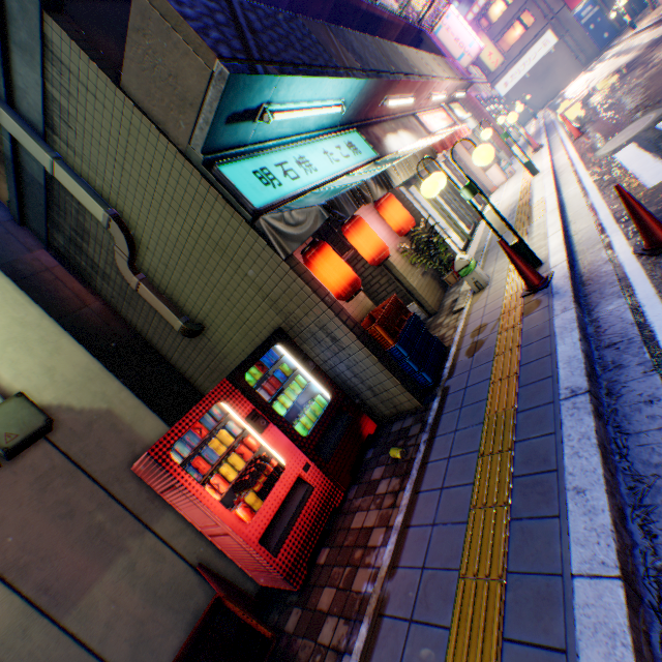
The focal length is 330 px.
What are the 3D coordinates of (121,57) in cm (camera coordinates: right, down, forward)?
(-279, -364, 441)

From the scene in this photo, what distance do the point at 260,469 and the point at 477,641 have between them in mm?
2594

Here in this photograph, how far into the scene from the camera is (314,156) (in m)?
5.57

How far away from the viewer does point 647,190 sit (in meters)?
4.86

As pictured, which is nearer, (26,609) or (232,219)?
(26,609)

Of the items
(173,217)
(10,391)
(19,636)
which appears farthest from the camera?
(173,217)

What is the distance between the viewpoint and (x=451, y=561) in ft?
7.75

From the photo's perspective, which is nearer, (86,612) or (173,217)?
(86,612)

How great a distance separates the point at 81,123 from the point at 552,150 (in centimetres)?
1503

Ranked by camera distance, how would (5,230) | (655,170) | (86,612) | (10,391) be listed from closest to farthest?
(86,612), (10,391), (655,170), (5,230)

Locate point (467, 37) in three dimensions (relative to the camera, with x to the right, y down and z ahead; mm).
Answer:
(7878, -16985, 19172)

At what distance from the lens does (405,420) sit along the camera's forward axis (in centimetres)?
450

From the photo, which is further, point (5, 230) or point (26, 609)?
point (5, 230)

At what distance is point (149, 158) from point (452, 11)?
23.8m

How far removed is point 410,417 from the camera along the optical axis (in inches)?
176

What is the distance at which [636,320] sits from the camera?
311 centimetres

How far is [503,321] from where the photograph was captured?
15.0 ft

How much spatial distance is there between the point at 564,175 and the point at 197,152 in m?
9.39

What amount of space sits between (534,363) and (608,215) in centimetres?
358

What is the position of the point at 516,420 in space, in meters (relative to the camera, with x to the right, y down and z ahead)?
(1.65, 0.80, 2.95)

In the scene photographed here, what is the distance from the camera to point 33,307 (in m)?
3.92

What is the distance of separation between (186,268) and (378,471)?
4033mm

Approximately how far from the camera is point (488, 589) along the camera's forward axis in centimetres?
203
